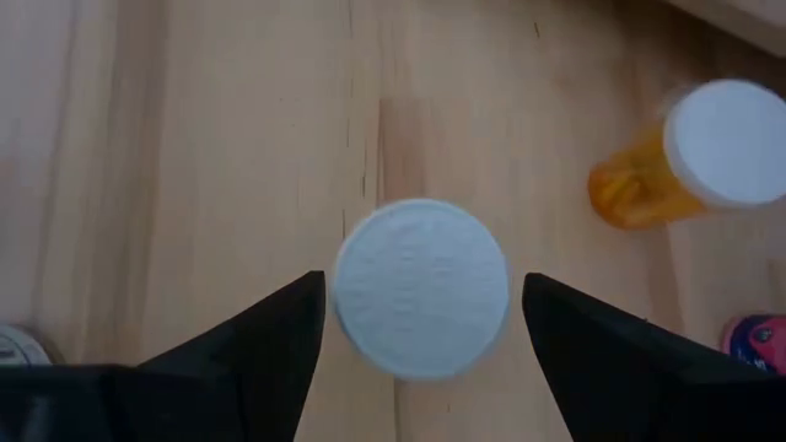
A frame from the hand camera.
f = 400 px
Gripper fingertips to the amber bottle near (688, 152), straight line: more than 20 centimetres?
[A] Yes
[B] No
B
If the amber bottle near (688, 152) marks the destination, how far should the white-capped medicine bottle near (420, 289) travel left/right, up/down and forward/back as the camera sees it?
[A] 9 centimetres right; 4 centimetres up; 4 centimetres forward
[B] 9 centimetres right; 4 centimetres down; 4 centimetres forward
[C] 9 centimetres left; 4 centimetres up; 4 centimetres forward
[D] 9 centimetres left; 4 centimetres down; 4 centimetres forward
A
